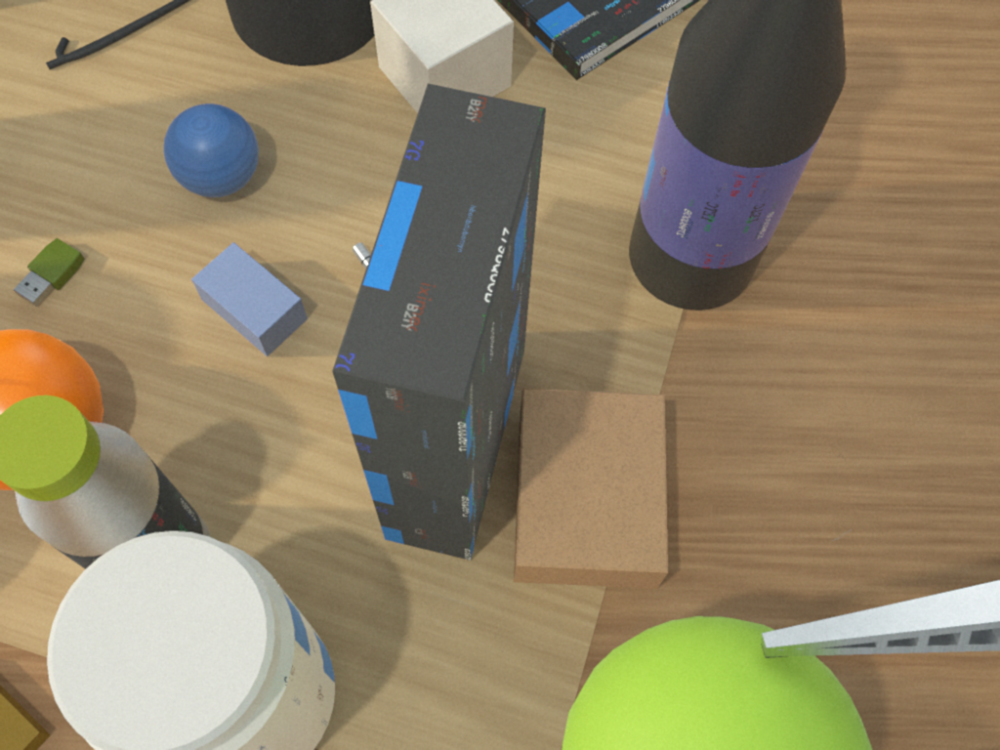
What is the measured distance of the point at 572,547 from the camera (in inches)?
16.72

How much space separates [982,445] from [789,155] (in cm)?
17.7

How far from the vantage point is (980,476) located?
473mm

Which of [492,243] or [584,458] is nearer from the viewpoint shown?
[492,243]

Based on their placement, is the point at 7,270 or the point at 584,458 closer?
the point at 584,458

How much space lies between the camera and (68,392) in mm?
427

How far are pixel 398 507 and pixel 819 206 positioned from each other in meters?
0.263

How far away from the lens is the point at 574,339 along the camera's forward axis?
49.4 cm

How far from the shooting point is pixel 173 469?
0.466 metres

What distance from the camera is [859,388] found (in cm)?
48.8

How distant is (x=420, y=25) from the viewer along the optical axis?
1.650 feet

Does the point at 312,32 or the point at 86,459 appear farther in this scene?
the point at 312,32

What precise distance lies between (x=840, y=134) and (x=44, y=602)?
1.400 feet

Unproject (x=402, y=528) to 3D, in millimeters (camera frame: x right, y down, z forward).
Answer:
(-39, 61, 430)

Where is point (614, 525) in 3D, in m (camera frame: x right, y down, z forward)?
(0.045, 0.060, 0.428)

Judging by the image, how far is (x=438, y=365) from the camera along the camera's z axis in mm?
293

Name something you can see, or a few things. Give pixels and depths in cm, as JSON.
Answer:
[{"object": "ball", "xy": [211, 150], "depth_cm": 48.5}, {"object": "block", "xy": [443, 45], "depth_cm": 49.9}]

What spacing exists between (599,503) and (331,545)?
114mm
